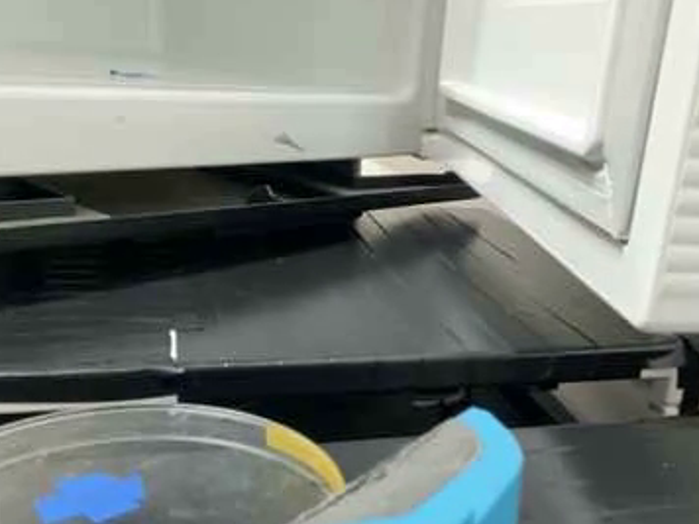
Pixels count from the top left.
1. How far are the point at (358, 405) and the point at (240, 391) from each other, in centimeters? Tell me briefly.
A string stretched from the point at (358, 405) to the point at (240, 391) would measure 4.7 cm.
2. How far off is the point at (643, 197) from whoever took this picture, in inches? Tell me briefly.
The camera is separated from the point at (643, 197) by 9.3 in.
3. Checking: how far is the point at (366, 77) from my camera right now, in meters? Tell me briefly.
The estimated depth of the point at (366, 77) from the camera is 0.563 m.
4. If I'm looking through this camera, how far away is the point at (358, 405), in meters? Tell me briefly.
The point at (358, 405) lies at roughly 0.316 m from the camera.
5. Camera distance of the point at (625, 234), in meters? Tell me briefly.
Relative to the camera, the point at (625, 234) sits at a depth of 0.245 m.
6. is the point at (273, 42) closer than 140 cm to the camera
Yes.
